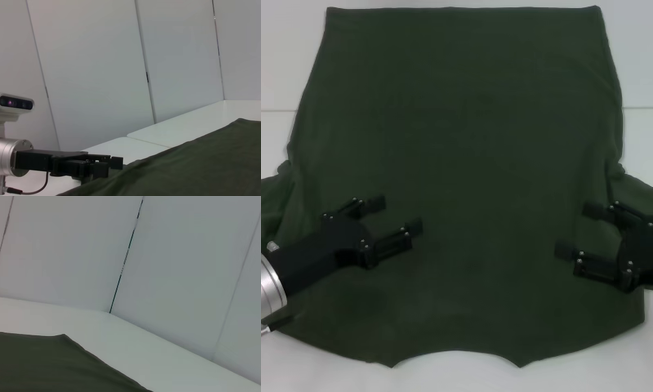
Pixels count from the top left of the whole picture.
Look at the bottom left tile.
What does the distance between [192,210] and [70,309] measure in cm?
40.1

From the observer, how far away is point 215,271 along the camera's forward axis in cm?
99.5

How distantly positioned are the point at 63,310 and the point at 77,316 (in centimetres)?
4.2

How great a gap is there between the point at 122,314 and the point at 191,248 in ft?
0.94

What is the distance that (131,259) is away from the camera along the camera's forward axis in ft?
3.88

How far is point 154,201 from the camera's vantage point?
1.15 m

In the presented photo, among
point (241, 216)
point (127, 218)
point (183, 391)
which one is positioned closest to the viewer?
point (183, 391)

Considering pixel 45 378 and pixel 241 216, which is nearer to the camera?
pixel 45 378

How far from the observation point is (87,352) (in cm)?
72.6

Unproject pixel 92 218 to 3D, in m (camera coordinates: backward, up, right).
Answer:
(-1.084, 0.194, -0.099)

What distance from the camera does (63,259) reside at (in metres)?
1.07

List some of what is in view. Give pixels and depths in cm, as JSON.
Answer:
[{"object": "pale wall panels", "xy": [206, 248], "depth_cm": 102.0}]

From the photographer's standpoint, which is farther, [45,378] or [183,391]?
[183,391]

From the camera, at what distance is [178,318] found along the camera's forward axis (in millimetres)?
1054

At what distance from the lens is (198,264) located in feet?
3.37

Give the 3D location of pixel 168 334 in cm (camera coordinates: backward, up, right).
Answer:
(-107.0, -10.5, 10.0)

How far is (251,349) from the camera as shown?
0.91 m

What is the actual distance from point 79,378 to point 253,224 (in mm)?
564
